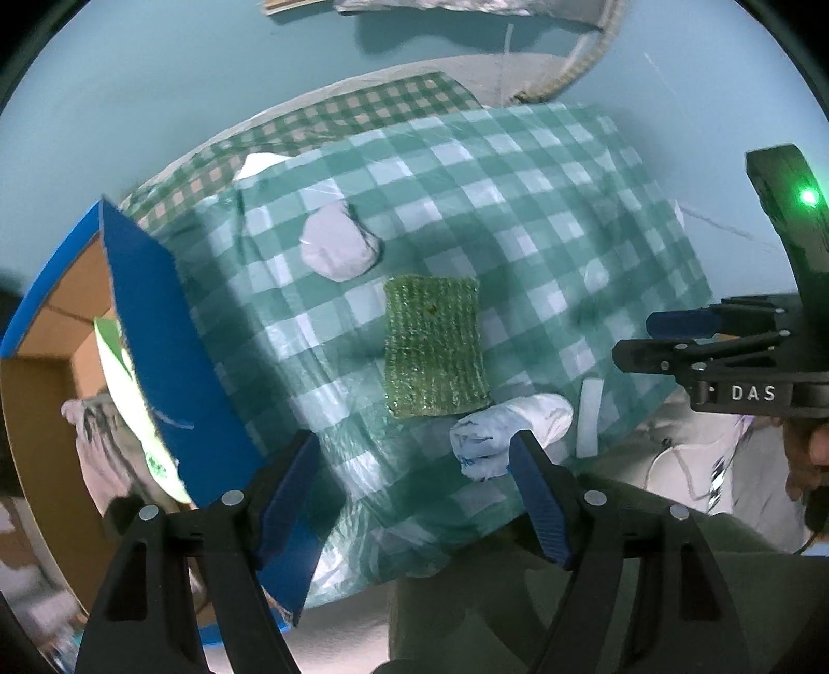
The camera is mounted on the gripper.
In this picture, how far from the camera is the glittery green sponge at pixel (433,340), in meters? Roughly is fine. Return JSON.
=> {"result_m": 0.24}
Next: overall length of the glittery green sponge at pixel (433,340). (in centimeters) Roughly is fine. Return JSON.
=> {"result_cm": 11}
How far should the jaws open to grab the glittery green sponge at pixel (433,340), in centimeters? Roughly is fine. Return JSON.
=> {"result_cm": 7}
